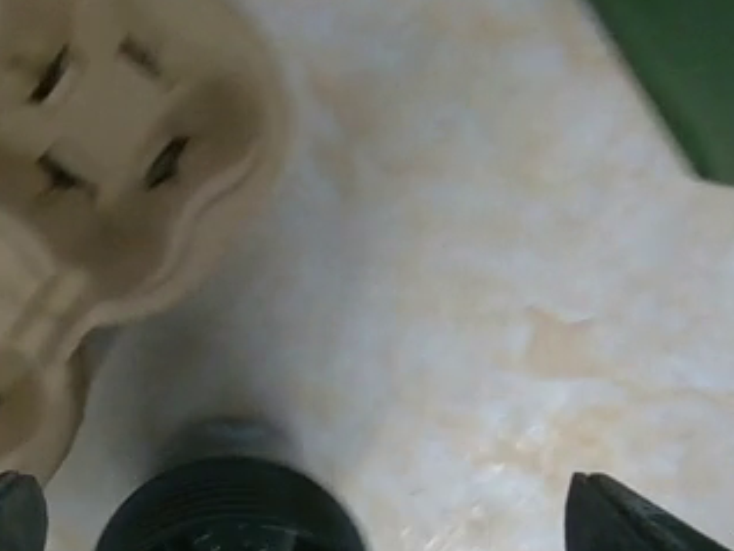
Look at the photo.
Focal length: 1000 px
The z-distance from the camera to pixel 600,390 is 0.41 m.
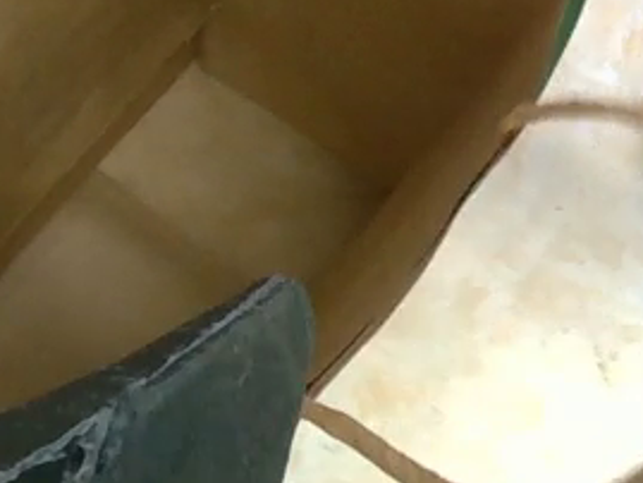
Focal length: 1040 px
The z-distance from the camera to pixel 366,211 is 0.50 m.
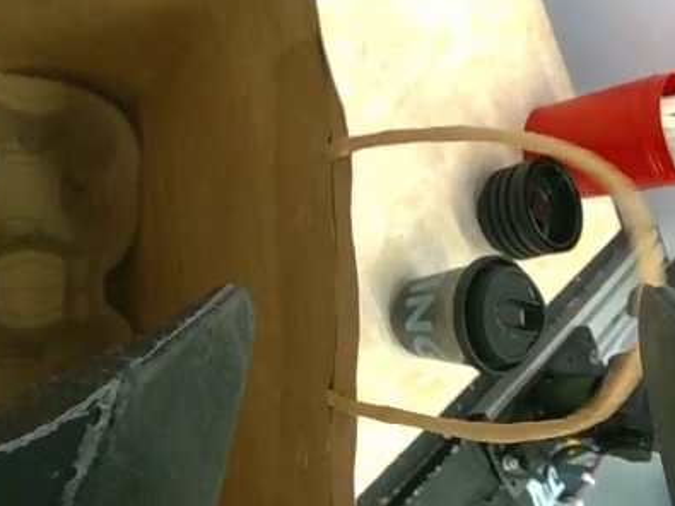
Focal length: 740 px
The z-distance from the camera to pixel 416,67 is 0.65 m.
